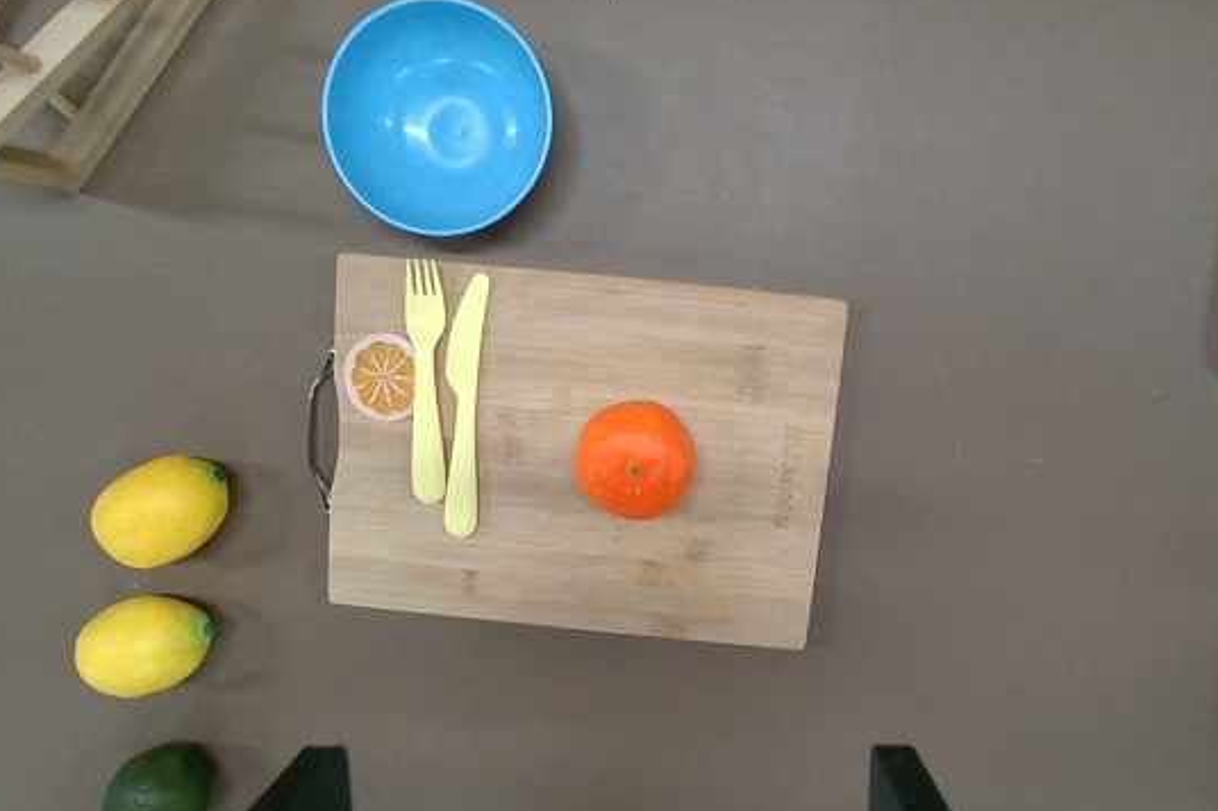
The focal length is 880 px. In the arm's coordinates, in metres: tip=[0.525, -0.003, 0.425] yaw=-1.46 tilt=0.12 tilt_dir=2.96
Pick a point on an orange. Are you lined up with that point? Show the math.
Orange: pixel (639, 455)
Spot straight below the gripper: (673, 400)
Error right in the picture ≈ -0.020 m
Error up in the picture ≈ -0.022 m
Picture right, in the arm's axes = (cos(yaw), sin(yaw)) = (cos(-1.46), sin(-1.46)) = (0.111, -0.994)
Picture up, in the arm's axes = (-sin(yaw), cos(yaw)) = (0.994, 0.111)
Move = error right × picture right + error up × picture up = -0.020 × (0.111, -0.994) + (-0.022) × (0.994, 0.111) = (-0.024, 0.017) m
Target = tip + move = (0.525, -0.003) + (-0.024, 0.017) = (0.501, 0.014) m
Length of the move = √((-0.024)² + 0.017²) = 0.029 m
Lined up (within 0.02 m)? 0.029 ≥ 0.02, so no
